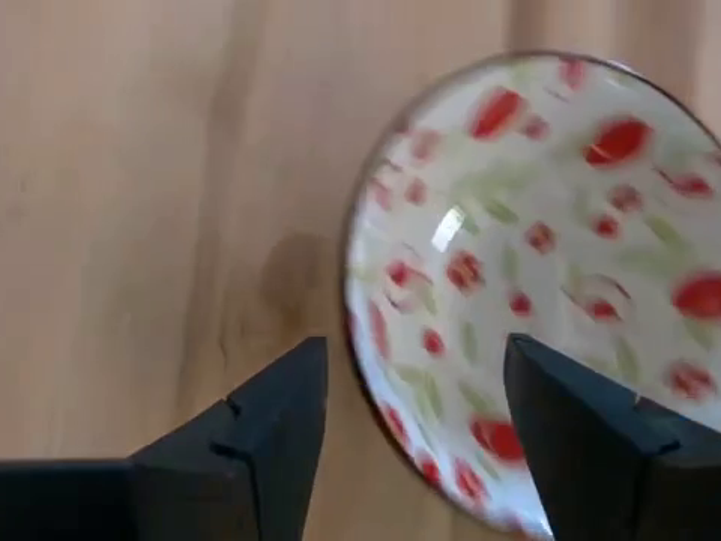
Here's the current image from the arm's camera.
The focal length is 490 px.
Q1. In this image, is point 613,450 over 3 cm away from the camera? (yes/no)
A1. Yes.

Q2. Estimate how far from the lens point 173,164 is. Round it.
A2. It's about 16 cm away.

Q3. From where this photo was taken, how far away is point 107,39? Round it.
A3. Depth: 16 cm.

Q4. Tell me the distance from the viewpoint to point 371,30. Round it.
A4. Its depth is about 17 cm.

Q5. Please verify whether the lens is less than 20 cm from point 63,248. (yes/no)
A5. Yes.

